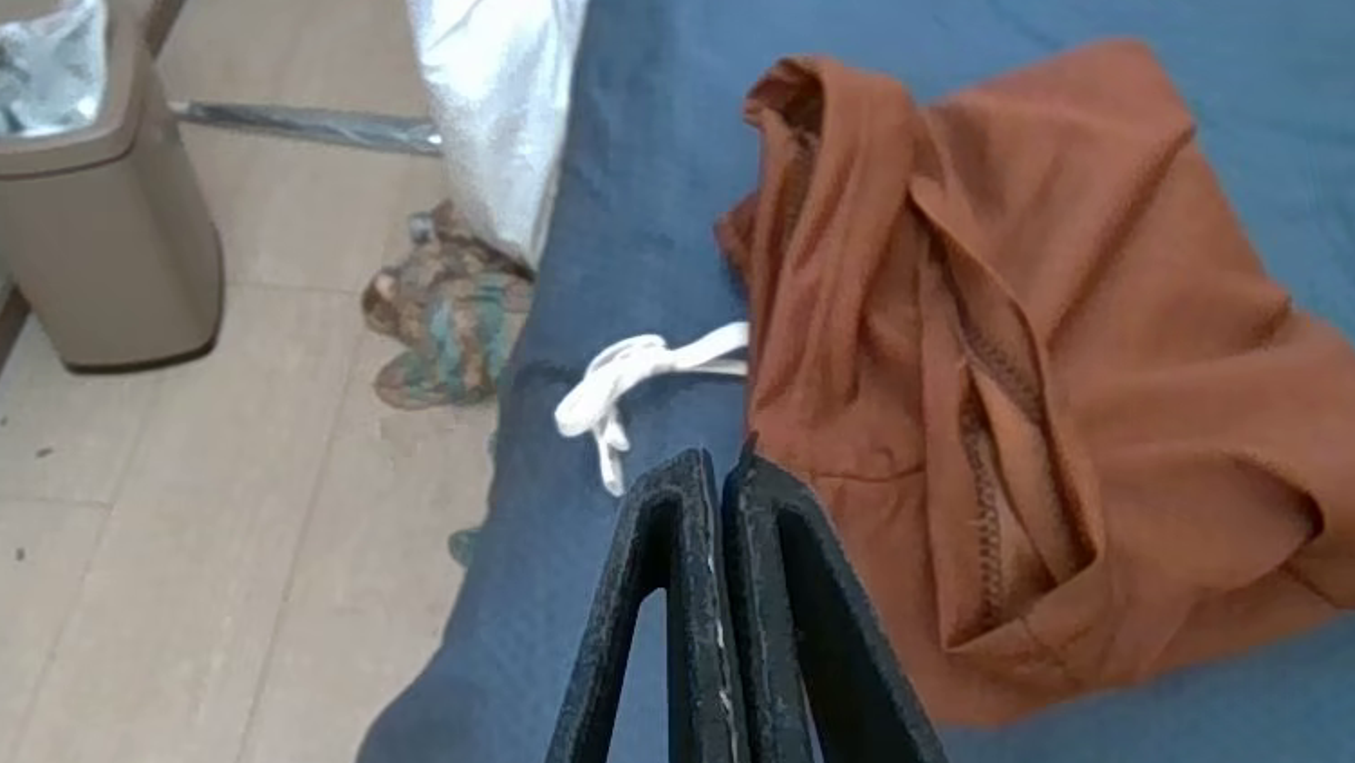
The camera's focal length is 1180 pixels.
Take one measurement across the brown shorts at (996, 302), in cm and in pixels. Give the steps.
Real size ≈ 26.6 cm
Edge pixels: (839, 65), (1229, 653)
Size in the image = √((1229 − 839)² + (653 − 65)²) = 706 px
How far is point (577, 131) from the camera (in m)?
0.65
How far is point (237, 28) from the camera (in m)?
1.53
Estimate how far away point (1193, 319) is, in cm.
44.1
